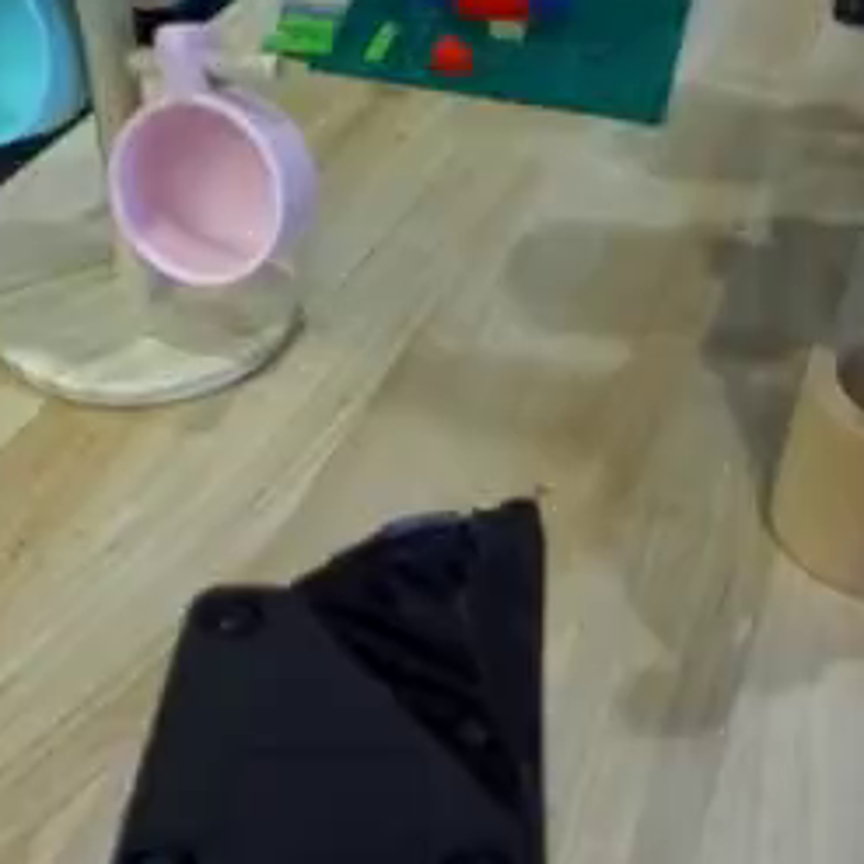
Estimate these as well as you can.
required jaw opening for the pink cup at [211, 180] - 0.055m
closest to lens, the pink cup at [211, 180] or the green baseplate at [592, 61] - The pink cup
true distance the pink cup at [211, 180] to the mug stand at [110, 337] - 0.068m
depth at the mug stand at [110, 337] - 0.410m
